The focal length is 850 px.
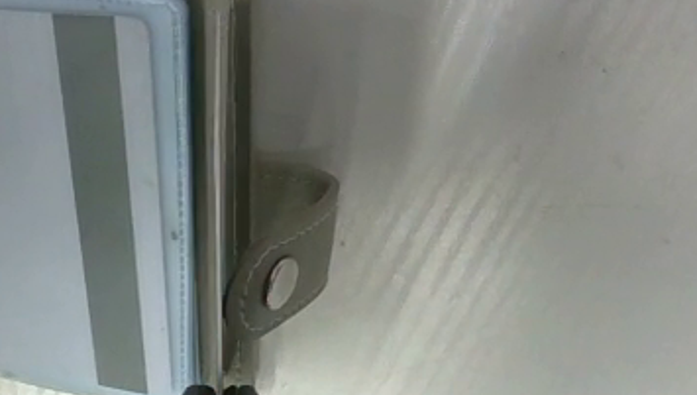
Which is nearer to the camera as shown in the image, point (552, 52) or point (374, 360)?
point (552, 52)

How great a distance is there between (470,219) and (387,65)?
35mm

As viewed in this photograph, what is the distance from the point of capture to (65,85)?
0.547 ft

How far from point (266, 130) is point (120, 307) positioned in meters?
0.05

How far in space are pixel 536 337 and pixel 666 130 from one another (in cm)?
5.0

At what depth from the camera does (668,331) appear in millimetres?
182

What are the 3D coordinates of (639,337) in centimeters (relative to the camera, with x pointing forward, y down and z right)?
(18.3, 2.9, 5.9)

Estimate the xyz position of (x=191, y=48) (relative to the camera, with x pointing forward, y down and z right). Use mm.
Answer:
(159, -27, -29)

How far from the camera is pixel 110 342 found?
0.627 feet

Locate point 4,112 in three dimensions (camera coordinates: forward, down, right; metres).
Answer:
(0.171, -0.018, -0.071)

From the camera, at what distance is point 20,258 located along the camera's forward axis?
0.607 feet

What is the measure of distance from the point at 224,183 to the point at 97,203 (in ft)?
0.10

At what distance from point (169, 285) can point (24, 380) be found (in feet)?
0.20

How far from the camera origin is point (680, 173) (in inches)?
6.61

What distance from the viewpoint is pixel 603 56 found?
161 mm

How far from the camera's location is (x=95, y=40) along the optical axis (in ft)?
0.53

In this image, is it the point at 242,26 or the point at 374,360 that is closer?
the point at 242,26

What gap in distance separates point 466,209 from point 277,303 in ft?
0.14

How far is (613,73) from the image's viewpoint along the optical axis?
0.16 meters

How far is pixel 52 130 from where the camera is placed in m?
0.17
